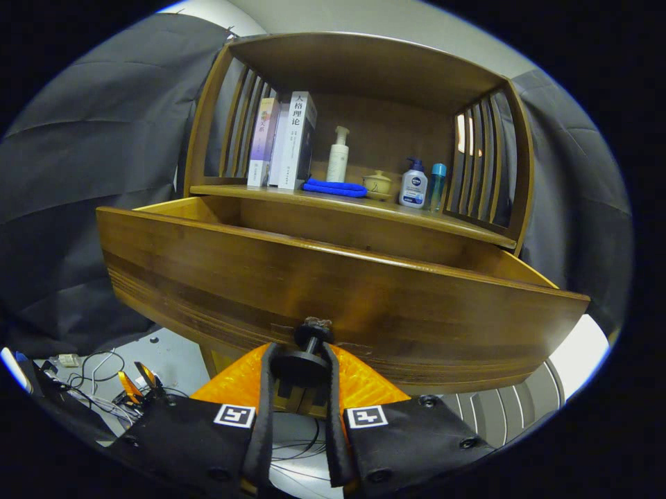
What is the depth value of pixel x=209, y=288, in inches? Around 5.7 in.
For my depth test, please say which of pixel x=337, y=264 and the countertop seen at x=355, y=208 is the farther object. My answer is the countertop seen at x=355, y=208.
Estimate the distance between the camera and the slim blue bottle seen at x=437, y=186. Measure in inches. Estimated at 19.3 in.
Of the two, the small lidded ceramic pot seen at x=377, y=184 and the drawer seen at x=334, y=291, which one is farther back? Probably the small lidded ceramic pot.
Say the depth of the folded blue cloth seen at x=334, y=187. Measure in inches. 17.5 in from the camera.
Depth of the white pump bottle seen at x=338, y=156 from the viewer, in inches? 18.9 in or so.
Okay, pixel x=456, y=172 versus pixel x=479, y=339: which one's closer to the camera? Going with pixel x=479, y=339.
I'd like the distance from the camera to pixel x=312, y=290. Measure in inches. About 5.2 in from the camera.
